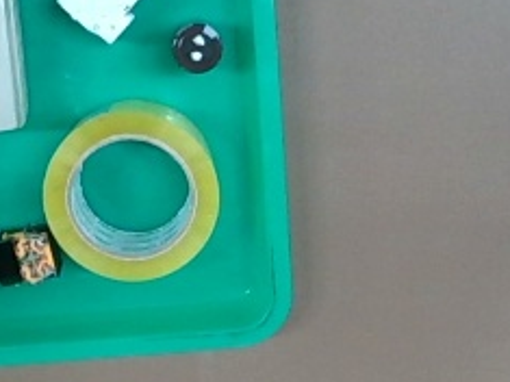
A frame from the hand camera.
Does the tape measure less than 50 millimetres in width? Write 1 for yes and 0 for no.
Answer: 0
Would the tape need to be nudged right or left to be horizontally centred in the image?
Answer: right
